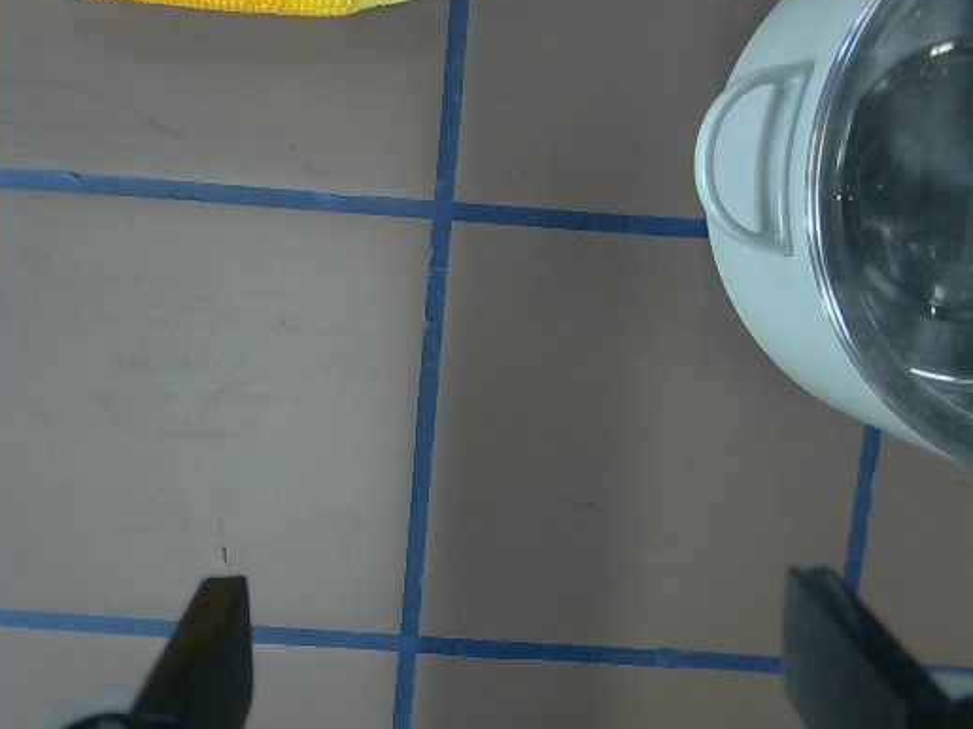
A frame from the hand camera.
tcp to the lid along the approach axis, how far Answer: 26.6 cm from the fingertips.
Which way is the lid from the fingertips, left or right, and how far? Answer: Around 21.8 cm right.
